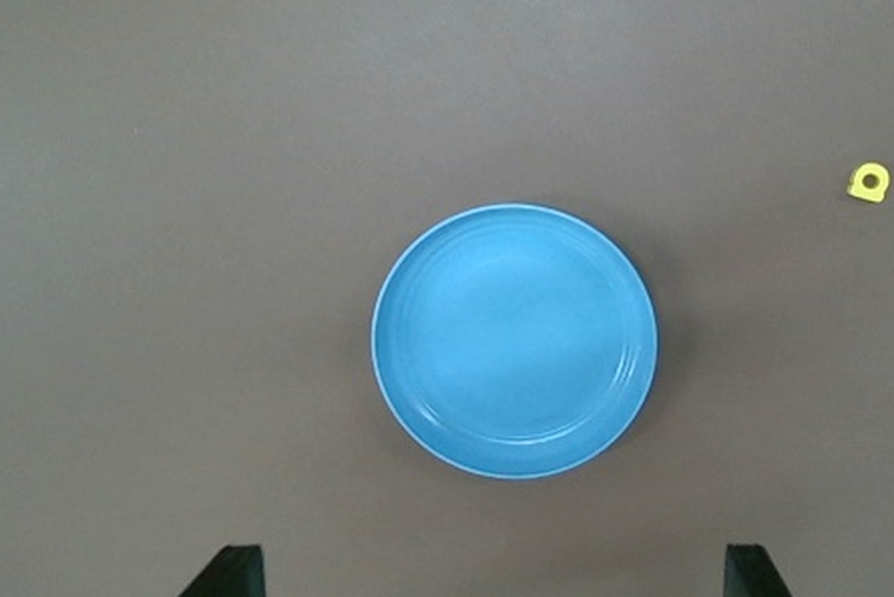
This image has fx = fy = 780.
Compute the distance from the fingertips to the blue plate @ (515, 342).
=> About 396 millimetres.
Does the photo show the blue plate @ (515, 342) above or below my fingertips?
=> Above.
